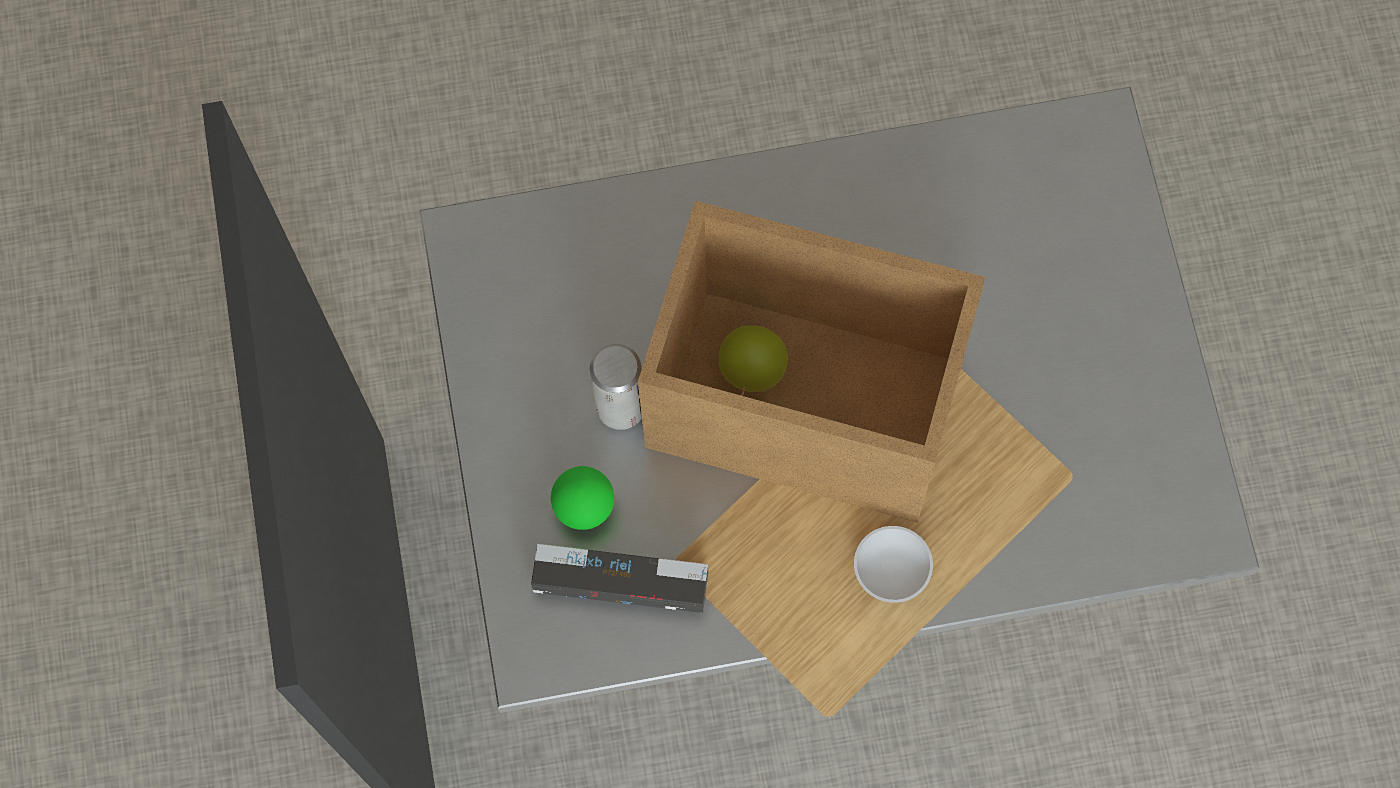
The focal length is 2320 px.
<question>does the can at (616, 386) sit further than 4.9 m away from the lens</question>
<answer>No.</answer>
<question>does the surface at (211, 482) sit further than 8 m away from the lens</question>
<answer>No.</answer>
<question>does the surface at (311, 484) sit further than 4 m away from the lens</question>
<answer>No.</answer>
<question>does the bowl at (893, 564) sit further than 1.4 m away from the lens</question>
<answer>Yes.</answer>
